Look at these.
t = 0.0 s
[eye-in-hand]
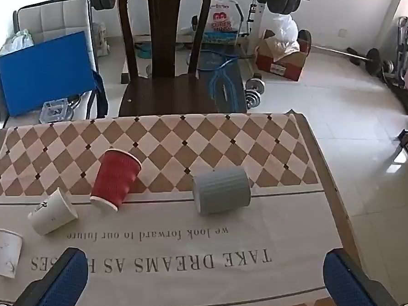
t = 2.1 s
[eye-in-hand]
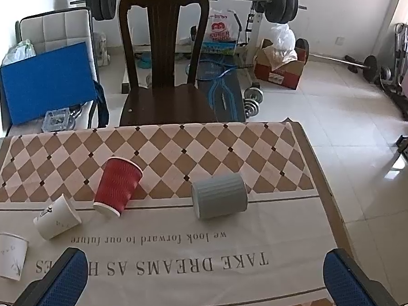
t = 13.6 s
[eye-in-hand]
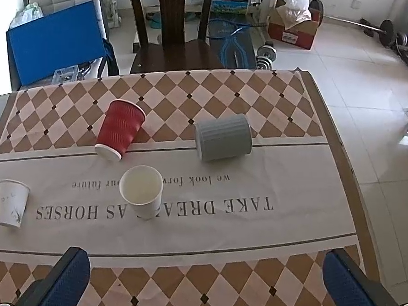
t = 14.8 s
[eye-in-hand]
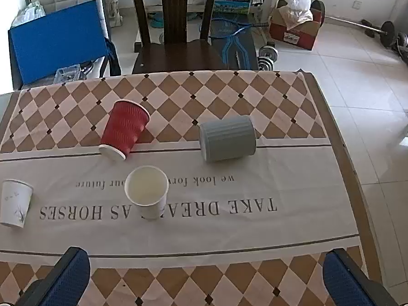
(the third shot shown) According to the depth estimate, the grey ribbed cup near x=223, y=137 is 54.1 cm from the camera.
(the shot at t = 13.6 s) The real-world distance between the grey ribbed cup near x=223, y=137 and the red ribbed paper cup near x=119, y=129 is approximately 21.2 cm.
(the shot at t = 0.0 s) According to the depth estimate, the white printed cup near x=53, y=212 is 49.1 cm from the camera.
